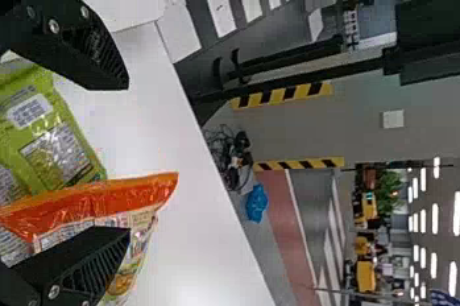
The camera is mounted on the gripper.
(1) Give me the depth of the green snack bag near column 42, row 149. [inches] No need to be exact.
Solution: 11 in.
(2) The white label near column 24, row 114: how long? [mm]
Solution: 39 mm.
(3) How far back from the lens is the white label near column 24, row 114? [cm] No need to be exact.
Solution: 27 cm.
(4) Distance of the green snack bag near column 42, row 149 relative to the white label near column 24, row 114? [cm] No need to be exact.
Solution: 4 cm.
